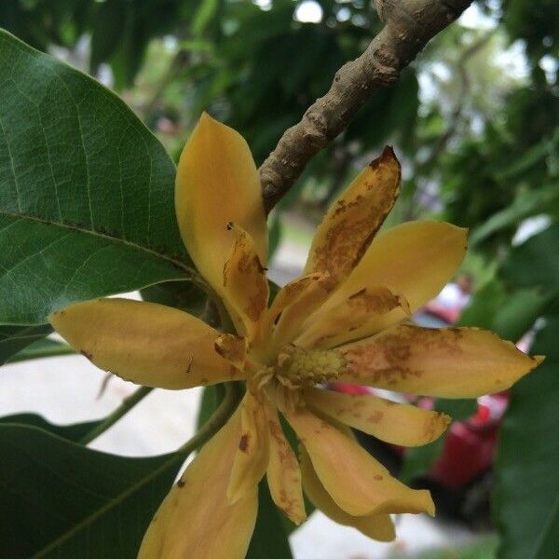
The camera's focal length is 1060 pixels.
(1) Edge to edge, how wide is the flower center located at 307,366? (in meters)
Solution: 0.006 meters
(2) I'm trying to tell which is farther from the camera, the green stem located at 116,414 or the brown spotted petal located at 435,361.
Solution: the green stem
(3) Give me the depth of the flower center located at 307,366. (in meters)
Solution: 0.187 meters
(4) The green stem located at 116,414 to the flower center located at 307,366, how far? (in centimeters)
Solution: 5.0 centimeters
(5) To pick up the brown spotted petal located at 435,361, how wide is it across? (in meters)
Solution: 0.012 meters
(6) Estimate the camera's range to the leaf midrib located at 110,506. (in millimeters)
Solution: 193 millimeters
